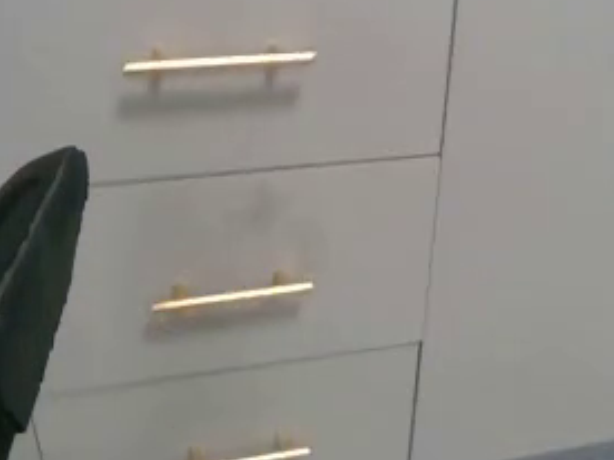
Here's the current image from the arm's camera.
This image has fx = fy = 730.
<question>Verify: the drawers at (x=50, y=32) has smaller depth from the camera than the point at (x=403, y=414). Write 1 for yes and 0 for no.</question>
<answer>1</answer>
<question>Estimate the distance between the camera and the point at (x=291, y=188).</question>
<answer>roughly 70.2 centimetres</answer>
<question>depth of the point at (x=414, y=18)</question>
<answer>roughly 63.4 centimetres</answer>
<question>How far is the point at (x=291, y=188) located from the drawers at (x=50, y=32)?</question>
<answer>roughly 25.6 centimetres</answer>
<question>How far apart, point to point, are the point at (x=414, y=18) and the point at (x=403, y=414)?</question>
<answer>roughly 49.9 centimetres</answer>
